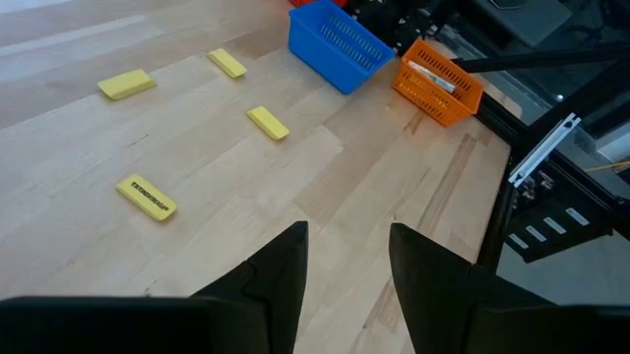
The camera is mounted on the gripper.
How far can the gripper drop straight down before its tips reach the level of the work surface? ~0.219 metres.
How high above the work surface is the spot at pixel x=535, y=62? ~0.140 metres.
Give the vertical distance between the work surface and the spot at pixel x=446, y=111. ~0.029 metres.
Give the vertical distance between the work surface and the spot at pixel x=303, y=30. ~0.051 metres.
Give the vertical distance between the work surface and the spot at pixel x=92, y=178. ~0.000 metres.
